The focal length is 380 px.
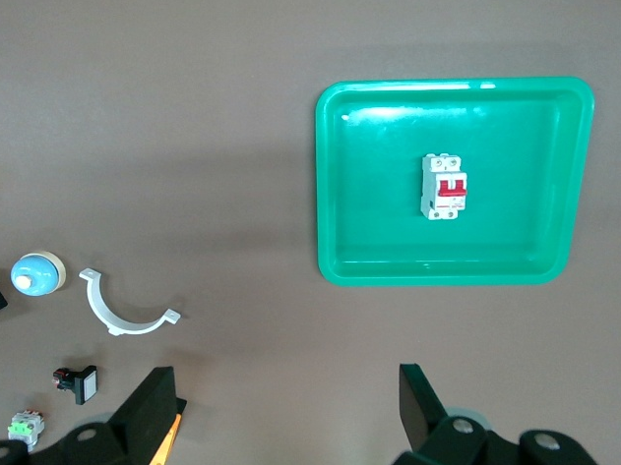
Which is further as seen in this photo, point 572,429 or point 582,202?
point 572,429

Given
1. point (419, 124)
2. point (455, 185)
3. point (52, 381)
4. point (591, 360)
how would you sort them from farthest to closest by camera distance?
1. point (52, 381)
2. point (591, 360)
3. point (419, 124)
4. point (455, 185)

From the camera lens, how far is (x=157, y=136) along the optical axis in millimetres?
501

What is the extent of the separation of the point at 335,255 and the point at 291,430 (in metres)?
0.319

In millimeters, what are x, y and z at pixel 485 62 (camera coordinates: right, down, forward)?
(215, -209, 463)

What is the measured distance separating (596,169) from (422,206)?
0.233 meters

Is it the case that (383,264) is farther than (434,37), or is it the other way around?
(383,264)

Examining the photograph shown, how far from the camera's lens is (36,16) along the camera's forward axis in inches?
18.35

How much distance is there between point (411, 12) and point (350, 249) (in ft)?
1.002

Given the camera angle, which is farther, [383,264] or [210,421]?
[210,421]

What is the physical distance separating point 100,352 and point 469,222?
589 millimetres

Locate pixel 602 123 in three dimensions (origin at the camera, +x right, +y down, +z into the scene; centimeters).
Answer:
(37.0, -13.9, 47.7)

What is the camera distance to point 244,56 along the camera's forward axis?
0.471m

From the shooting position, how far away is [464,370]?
58.1cm

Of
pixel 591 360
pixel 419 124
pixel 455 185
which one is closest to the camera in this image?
pixel 455 185

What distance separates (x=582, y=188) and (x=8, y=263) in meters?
0.816

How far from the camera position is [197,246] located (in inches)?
21.30

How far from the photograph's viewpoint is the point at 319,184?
0.485m

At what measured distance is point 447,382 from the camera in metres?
0.588

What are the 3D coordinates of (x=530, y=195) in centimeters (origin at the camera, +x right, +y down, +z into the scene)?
(29.5, -5.0, 50.4)

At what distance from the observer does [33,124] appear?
50.2 cm

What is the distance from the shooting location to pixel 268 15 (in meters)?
0.457

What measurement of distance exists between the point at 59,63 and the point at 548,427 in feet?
2.913
